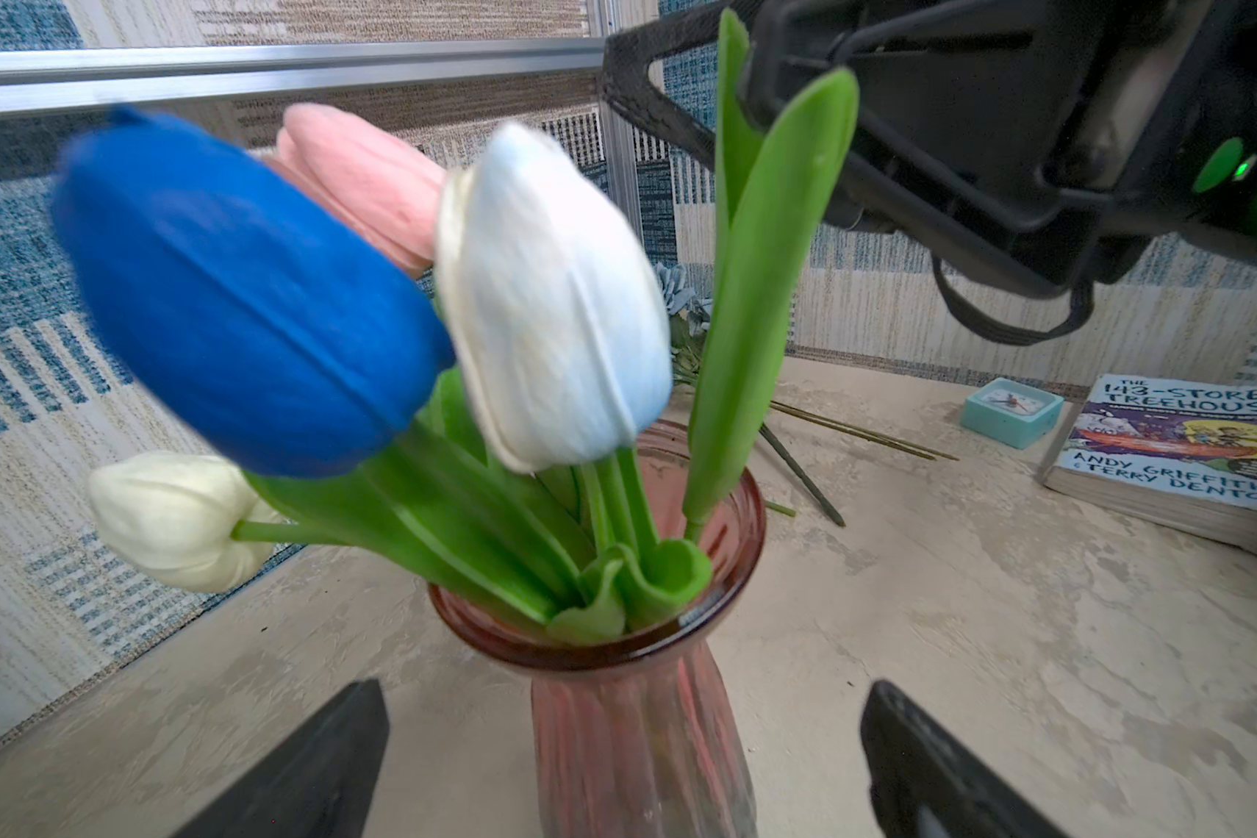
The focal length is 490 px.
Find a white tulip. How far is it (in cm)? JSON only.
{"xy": [545, 277], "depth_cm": 6.0}
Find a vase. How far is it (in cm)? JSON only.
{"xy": [647, 813], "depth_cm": 16.9}
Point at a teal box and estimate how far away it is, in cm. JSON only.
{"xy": [1010, 412], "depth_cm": 47.8}
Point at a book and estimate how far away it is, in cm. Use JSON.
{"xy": [1172, 451], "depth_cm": 40.4}
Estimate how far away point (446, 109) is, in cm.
56.6
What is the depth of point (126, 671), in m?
0.41
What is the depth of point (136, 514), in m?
0.12
